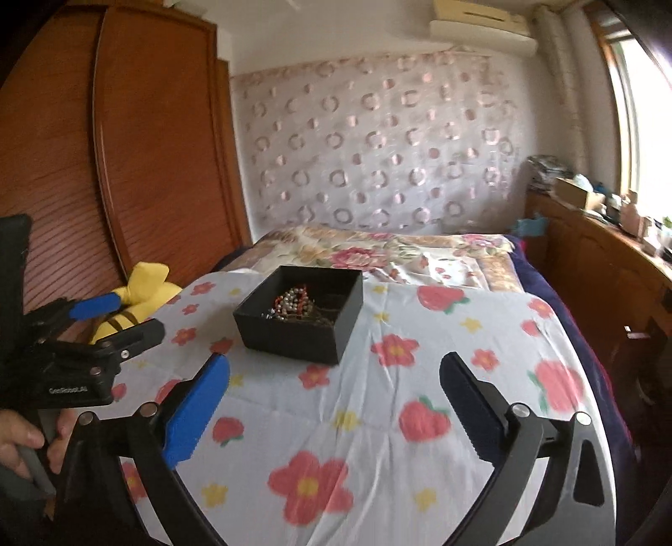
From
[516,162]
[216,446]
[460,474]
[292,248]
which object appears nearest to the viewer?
[460,474]

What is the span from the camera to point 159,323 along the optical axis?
0.475 feet

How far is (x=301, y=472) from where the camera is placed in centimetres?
16.9

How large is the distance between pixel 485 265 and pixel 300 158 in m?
1.660

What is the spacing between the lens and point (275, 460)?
17.9cm

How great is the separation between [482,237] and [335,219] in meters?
1.271

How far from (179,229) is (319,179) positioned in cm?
134.5

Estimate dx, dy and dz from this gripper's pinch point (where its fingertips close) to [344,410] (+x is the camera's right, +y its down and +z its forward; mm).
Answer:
(8, 84, 95)

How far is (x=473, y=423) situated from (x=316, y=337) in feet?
0.659

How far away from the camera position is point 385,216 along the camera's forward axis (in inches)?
80.53

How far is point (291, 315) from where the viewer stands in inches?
14.06

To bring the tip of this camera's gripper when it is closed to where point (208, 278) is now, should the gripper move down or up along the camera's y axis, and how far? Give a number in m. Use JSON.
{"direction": "up", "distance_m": 0.046}

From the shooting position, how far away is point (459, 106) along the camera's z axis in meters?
1.444

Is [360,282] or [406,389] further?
[360,282]

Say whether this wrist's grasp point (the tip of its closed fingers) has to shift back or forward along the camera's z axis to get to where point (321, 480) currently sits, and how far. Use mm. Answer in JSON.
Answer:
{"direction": "forward", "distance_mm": 33}

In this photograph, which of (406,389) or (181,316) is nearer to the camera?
(406,389)

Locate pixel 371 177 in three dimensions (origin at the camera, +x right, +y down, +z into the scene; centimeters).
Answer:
(29.2, -83.3, 191.8)

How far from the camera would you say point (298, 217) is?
222.5cm

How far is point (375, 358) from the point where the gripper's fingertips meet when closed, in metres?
0.166

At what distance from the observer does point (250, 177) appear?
2.127 meters

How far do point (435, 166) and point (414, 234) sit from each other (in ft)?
1.962

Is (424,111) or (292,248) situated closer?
(292,248)

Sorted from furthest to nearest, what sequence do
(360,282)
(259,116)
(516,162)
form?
(259,116), (516,162), (360,282)

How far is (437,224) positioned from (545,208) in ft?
3.018

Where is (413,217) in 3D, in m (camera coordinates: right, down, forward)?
(0.642, -0.533, 1.997)

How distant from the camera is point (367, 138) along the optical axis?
5.803 feet

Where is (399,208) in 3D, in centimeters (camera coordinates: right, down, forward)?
(51.8, -60.3, 198.8)
